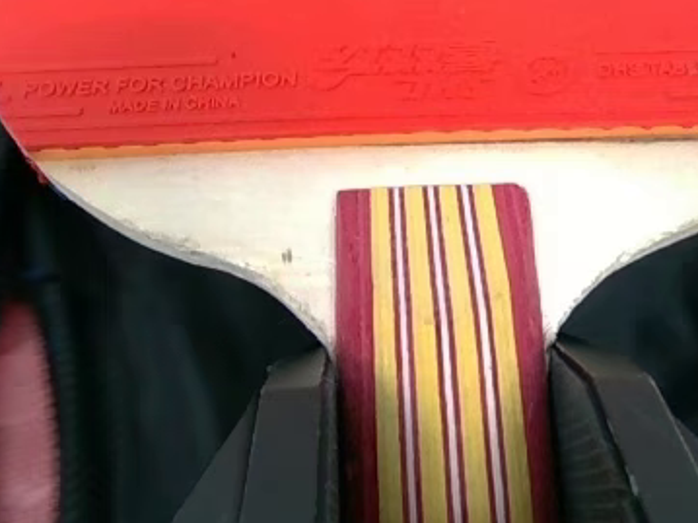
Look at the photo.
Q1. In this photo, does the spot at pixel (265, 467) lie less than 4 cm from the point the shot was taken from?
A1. No

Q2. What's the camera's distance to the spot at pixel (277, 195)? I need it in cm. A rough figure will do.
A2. 10

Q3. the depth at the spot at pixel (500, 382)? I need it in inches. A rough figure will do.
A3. 3

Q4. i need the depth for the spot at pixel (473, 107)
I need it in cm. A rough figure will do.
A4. 10

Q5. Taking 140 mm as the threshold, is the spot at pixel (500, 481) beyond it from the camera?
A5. No

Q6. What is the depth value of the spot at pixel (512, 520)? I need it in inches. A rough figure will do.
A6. 3

